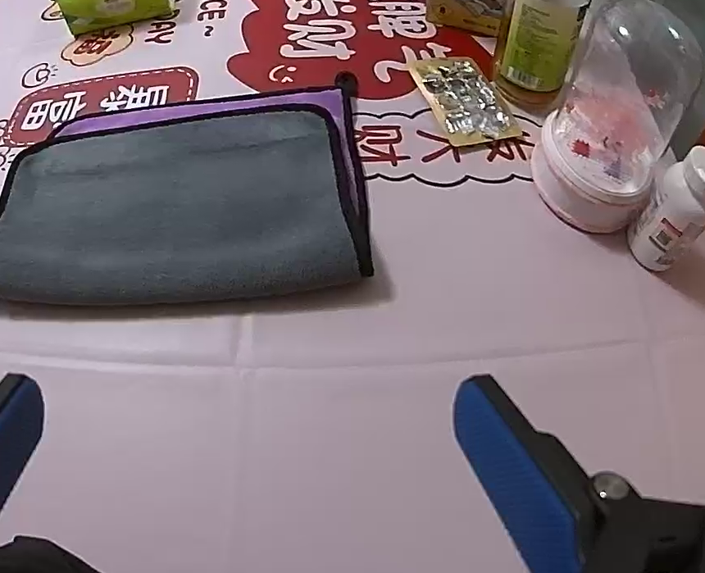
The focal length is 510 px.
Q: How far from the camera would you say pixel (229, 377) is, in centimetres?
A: The range from the camera to pixel (229, 377) is 31.7 cm.
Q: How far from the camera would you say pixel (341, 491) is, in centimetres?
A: The range from the camera to pixel (341, 491) is 28.9 cm.
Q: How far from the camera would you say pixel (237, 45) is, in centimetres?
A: The range from the camera to pixel (237, 45) is 47.1 cm.
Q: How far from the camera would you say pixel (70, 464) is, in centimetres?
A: The range from the camera to pixel (70, 464) is 28.1 cm.
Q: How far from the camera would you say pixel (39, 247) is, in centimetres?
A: The range from the camera to pixel (39, 247) is 32.8 cm.
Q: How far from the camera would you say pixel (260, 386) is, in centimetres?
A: The range from the camera to pixel (260, 386) is 31.6 cm.
